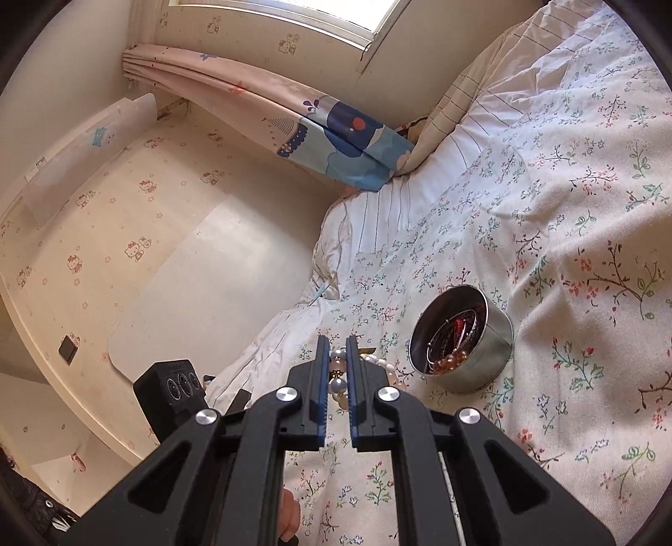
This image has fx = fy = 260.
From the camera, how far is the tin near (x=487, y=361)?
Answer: 18.5 centimetres from the camera.
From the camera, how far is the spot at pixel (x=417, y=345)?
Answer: 26.1 centimetres from the camera.
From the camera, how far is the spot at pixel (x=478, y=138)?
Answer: 47.2 centimetres from the camera.
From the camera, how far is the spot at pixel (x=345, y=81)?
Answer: 87.5 centimetres from the camera.
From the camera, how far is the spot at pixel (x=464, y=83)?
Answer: 55.8 centimetres from the camera.
